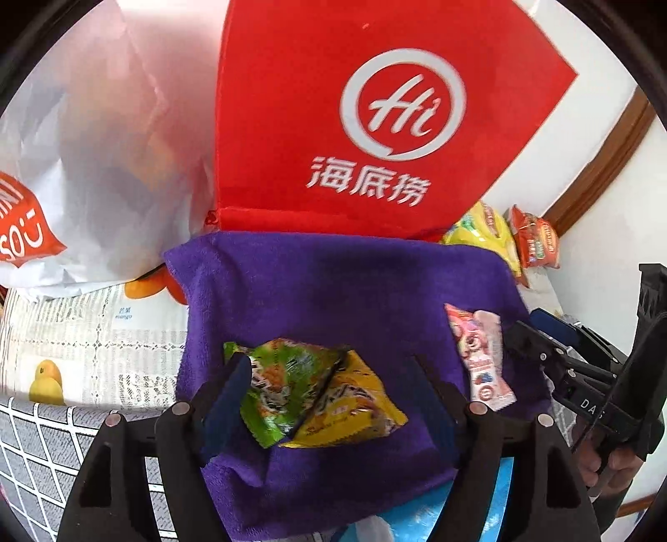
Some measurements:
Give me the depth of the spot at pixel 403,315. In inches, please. 9.0 in
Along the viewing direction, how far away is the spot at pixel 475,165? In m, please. 0.166 m
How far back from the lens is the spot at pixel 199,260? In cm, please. 16.3 cm
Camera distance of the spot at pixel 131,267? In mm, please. 157 mm
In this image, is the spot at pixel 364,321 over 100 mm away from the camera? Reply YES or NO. YES
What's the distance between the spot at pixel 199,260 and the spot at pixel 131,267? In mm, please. 64 mm
